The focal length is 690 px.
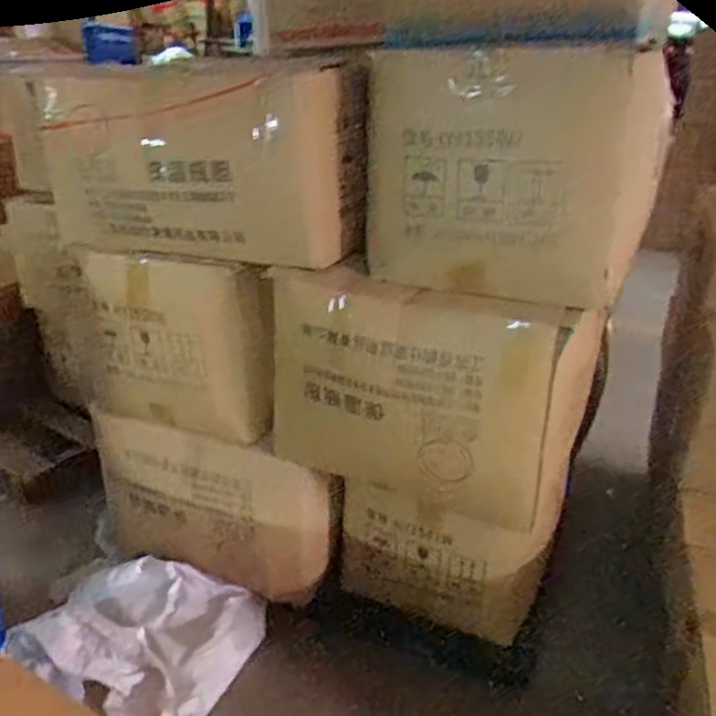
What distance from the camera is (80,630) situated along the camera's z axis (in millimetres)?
1557

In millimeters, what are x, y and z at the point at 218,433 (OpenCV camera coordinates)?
(-313, 169, 1554)

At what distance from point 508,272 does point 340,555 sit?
0.850 m

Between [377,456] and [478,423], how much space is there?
262mm

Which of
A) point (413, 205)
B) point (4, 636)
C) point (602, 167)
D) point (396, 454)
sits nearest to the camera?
point (602, 167)

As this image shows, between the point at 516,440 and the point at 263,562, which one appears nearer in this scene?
the point at 516,440

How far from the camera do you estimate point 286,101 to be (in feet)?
4.417

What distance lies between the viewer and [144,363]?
1.569 meters

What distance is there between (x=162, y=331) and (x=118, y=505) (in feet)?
1.982

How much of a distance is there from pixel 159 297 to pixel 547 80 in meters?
0.879

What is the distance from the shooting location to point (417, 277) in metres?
1.305

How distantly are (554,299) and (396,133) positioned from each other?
0.409 m

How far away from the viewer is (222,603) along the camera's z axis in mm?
1723

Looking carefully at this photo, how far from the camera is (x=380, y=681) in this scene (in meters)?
1.699

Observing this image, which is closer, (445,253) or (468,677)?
(445,253)

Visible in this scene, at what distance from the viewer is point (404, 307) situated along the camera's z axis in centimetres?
126.7

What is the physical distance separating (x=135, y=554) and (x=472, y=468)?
1.022m

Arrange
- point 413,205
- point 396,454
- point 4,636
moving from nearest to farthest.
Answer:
point 413,205
point 396,454
point 4,636

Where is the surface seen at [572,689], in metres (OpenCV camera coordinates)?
(0.456, 0.705, 1.475)

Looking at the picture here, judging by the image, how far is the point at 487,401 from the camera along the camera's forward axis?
1244 mm

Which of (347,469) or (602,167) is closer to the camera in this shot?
(602,167)

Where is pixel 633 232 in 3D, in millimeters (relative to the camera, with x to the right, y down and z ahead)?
(483, -220, 1215)

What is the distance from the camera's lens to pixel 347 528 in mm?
1657
